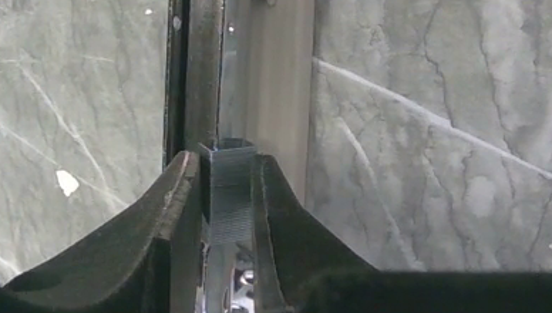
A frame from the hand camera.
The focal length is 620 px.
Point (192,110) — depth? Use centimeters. approximately 15.1 centimeters
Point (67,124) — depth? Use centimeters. approximately 20.5 centimeters
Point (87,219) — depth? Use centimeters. approximately 21.1 centimeters
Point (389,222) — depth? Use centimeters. approximately 16.7 centimeters
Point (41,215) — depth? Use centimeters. approximately 22.0 centimeters
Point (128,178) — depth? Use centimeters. approximately 20.0 centimeters
